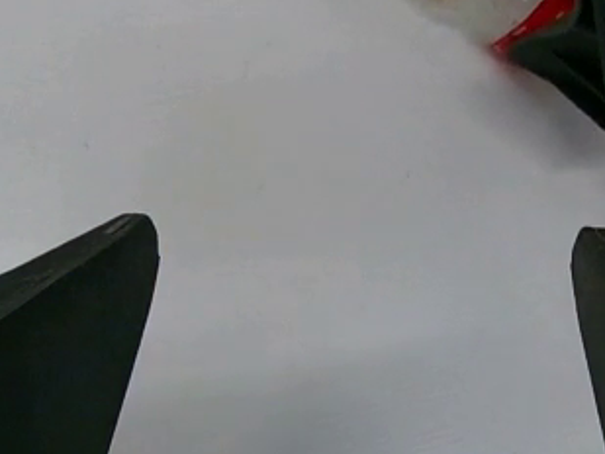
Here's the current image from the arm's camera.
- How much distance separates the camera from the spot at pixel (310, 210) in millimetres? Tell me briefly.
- Estimated at 369 mm.
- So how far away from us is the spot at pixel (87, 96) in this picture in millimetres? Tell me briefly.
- Approximately 346 mm.
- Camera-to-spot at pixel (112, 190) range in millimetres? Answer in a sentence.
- Its depth is about 342 mm.
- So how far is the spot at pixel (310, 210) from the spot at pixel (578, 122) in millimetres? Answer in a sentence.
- I'd say 178 mm.
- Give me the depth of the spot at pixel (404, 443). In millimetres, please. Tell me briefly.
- Somewhere near 358 mm.
